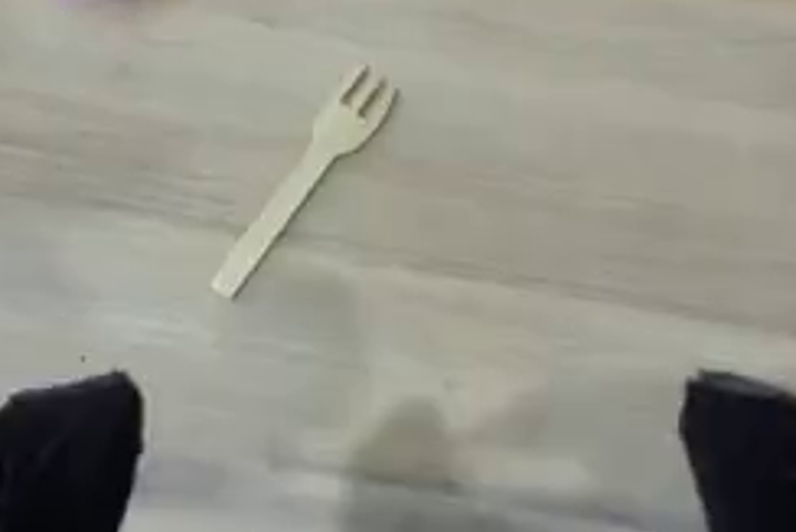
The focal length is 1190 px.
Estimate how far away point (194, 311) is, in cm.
49.2
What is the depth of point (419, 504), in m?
0.483
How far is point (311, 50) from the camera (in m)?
0.499
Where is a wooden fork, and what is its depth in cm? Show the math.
Pixel: (350, 119)
Edge pixels: (213, 289), (381, 80)
Span in the image = sqrt((381 - 213)^2 + (289 - 80)^2) = 268 px
Real span ≈ 11.0 cm
Depth = focal length * real span / span in the image = 1190 * 11.0 / 268 = 48.8 cm
